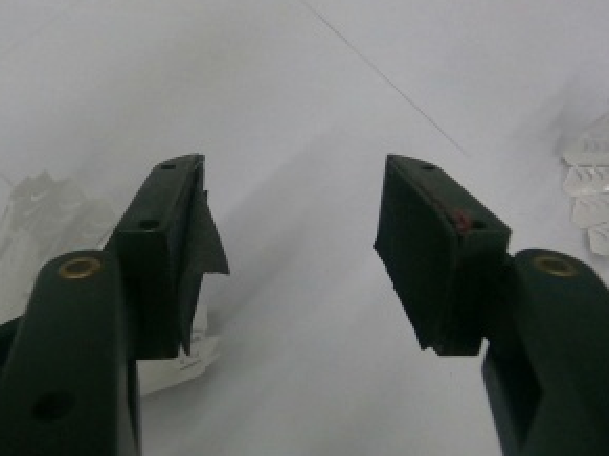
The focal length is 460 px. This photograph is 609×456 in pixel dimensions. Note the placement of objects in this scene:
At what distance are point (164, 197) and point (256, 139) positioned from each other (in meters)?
0.074

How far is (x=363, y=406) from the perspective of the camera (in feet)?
0.479

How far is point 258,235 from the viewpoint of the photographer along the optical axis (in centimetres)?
15.0

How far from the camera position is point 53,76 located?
147mm

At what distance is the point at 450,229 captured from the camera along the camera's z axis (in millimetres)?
82

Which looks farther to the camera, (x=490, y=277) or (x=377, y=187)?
(x=377, y=187)

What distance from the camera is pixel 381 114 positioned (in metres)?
0.169

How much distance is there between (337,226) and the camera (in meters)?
0.157

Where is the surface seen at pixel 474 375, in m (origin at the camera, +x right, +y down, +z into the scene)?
(0.056, 0.049, 0.156)

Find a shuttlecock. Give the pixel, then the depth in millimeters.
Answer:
[40, 226], 136 millimeters

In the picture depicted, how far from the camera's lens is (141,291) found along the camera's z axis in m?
0.079

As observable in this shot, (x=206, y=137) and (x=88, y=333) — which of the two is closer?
(x=88, y=333)

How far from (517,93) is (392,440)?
0.449 feet

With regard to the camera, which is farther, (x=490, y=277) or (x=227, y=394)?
(x=227, y=394)

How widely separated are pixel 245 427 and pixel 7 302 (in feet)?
0.267

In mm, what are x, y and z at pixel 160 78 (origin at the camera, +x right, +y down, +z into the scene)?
(-50, -52, 154)

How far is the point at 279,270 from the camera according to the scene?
14.9 cm
